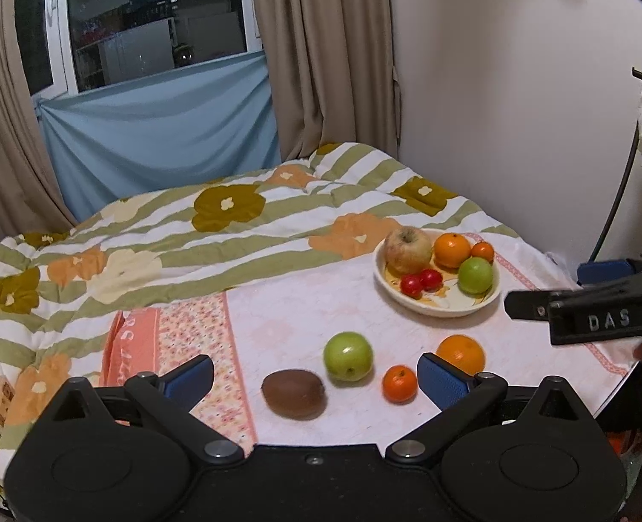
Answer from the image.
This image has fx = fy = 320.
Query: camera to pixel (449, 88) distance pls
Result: 44.3 in.
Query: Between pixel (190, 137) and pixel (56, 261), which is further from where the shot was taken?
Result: Pixel (190, 137).
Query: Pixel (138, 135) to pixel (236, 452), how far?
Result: 63.2 in.
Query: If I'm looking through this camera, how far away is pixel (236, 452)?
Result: 2.2 in.
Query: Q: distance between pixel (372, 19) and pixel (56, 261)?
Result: 65.9 in.
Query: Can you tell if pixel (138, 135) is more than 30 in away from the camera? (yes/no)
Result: Yes.
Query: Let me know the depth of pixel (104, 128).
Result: 45.5 in.
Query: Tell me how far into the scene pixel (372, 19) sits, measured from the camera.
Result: 46.9 in.
